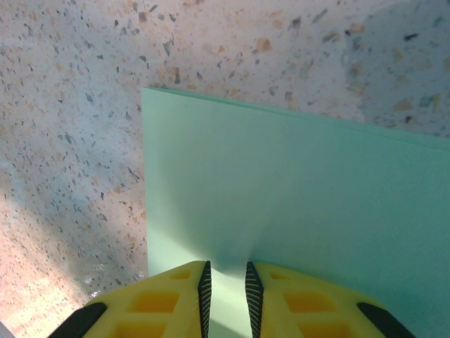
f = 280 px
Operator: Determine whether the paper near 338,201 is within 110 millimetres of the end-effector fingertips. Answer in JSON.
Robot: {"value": true}
